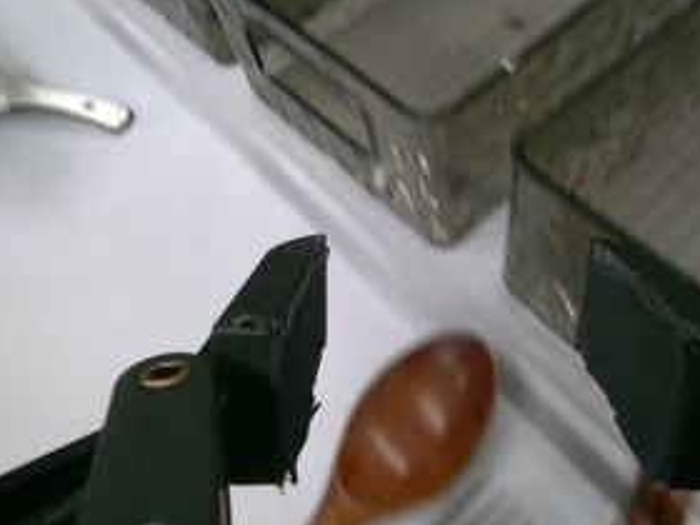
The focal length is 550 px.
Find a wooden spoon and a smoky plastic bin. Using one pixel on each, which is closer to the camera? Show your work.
Wooden spoon: pixel (423, 408), depth ≈ 17.3 cm
Smoky plastic bin: pixel (416, 41), depth ≈ 29.9 cm
Comparison: 17.3 < 29.9
Closer: wooden spoon
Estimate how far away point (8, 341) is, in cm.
22.9
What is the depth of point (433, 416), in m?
0.172
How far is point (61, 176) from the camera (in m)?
0.279
